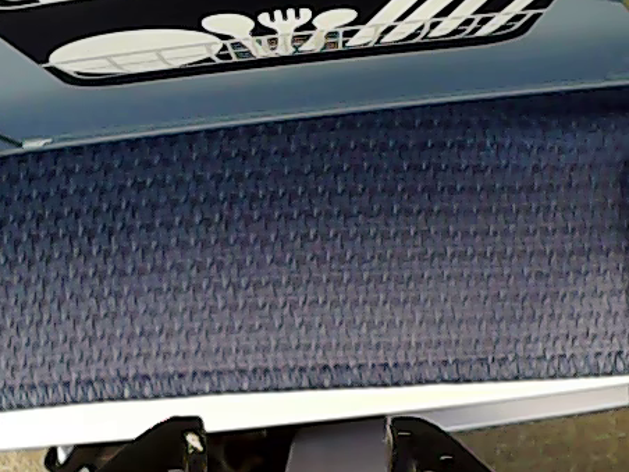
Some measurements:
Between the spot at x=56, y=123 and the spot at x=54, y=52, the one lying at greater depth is the spot at x=56, y=123.
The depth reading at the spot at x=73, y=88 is 20 cm.
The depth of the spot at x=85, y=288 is 25 cm.
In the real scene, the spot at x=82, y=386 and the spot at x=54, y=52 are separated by 11 cm, point to point.
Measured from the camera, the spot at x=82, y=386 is 25 cm away.
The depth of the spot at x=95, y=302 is 25 cm.
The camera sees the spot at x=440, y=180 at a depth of 25 cm.
